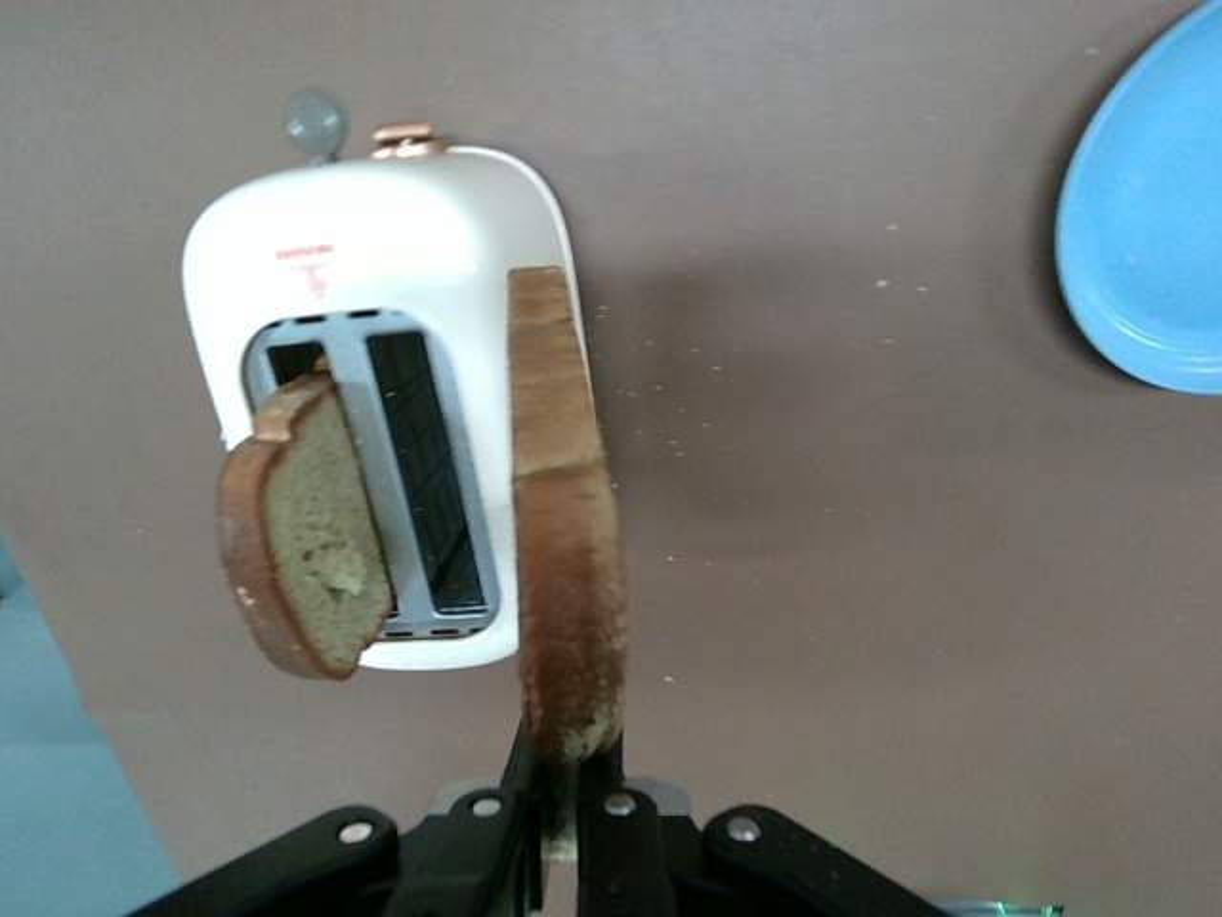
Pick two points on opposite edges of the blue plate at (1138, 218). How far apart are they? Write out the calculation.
True size ≈ 15.8 cm
Edge pixels: (1138, 60), (1138, 377)
Apparent size = 377 − 60 = 317 px
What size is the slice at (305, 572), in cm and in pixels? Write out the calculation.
True size ≈ 10.4 cm
Edge pixels: (262, 407), (334, 678)
Apparent size = √((334 − 262)² + (678 − 407)²) = 280 px
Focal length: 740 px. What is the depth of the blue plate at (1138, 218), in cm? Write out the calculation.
Depth = focal length × true size ÷ apparent size = 740 × 15.8 ÷ 317 = 36.9 cm
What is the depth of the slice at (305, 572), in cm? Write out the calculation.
Depth = focal length × true size ÷ apparent size = 740 × 10.4 ÷ 280 = 27.5 cm
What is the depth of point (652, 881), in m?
0.09
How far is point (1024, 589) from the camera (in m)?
0.48
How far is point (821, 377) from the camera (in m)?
0.43
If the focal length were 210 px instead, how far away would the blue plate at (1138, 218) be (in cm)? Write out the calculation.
Depth = focal length × true size ÷ apparent size = 210 × 15.8 ÷ 317 = 10.5 cm
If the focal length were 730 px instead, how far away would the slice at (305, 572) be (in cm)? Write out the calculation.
Depth = focal length × true size ÷ apparent size = 730 × 10.4 ÷ 280 = 27.1 cm
